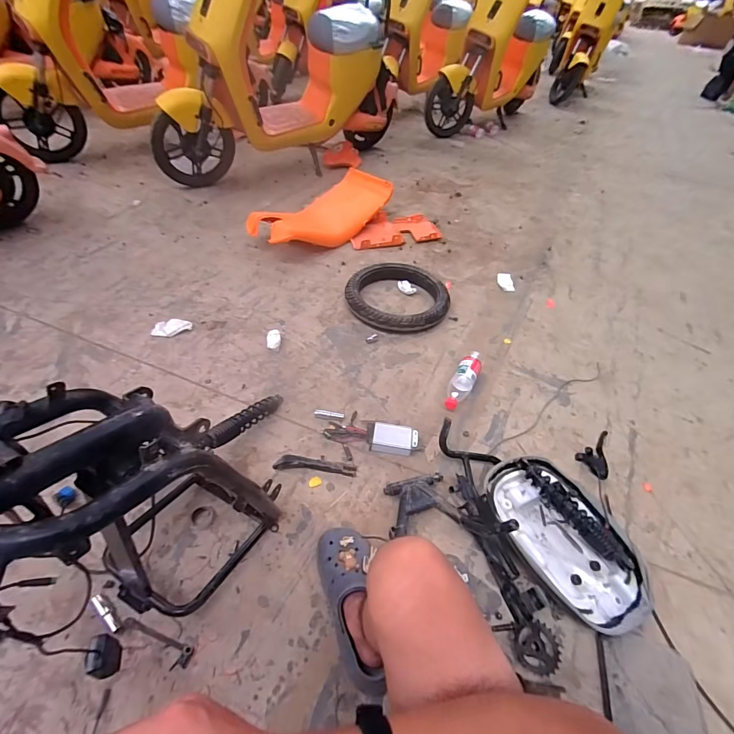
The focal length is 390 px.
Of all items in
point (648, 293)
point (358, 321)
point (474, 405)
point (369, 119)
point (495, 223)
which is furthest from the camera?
point (369, 119)

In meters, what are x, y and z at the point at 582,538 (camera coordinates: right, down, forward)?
(0.470, 0.375, 0.844)

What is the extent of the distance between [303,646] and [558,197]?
7.489 feet

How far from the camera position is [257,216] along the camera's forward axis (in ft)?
5.03

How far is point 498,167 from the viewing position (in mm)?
2370

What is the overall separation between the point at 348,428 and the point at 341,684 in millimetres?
512

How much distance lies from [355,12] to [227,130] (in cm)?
81.8

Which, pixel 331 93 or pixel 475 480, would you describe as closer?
pixel 475 480

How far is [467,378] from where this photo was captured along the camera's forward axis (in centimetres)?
112.6

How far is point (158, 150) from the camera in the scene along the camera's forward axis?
1.85m

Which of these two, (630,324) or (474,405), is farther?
(630,324)

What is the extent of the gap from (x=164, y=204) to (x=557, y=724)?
2.15 m

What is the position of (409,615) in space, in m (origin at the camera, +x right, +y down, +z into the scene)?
(0.038, 0.221, 0.345)

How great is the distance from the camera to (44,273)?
1.48 meters

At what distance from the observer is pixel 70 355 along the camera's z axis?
1.19 metres

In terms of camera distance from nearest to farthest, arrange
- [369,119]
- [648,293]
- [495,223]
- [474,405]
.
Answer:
1. [474,405]
2. [648,293]
3. [495,223]
4. [369,119]

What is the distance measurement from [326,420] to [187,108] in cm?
161.6

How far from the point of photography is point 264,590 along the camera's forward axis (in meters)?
0.76

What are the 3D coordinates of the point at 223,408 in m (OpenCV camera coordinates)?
(-0.389, 0.113, 1.047)

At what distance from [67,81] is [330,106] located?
4.412ft

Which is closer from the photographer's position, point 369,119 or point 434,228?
point 434,228

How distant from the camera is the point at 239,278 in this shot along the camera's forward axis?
1470mm

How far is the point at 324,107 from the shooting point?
201.4 cm
